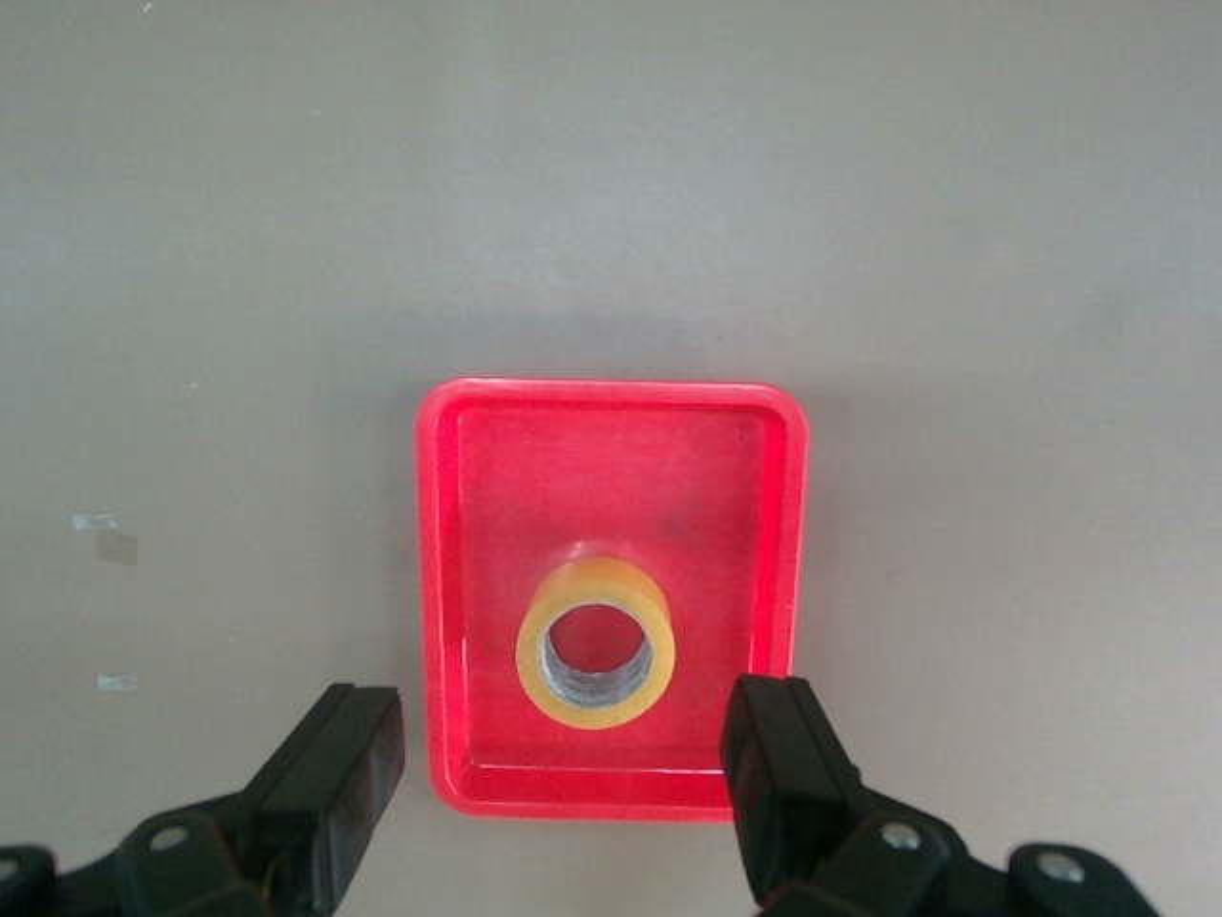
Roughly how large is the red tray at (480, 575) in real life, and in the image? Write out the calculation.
Real span ≈ 32.9 cm
Edge pixels: (603, 818), (613, 382)
Span in pixels = √((613 − 603)² + (818 − 382)²) = 436 px
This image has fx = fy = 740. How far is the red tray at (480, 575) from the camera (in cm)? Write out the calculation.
Depth = focal length × real span ÷ span in pixels = 740 × 32.9 ÷ 436 = 55.8 cm
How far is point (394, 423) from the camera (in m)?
0.529
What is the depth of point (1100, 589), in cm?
54.4
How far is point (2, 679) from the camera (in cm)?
57.4
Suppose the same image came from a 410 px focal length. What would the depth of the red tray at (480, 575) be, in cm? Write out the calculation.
Depth = focal length × real span ÷ span in pixels = 410 × 32.9 ÷ 436 = 30.9 cm
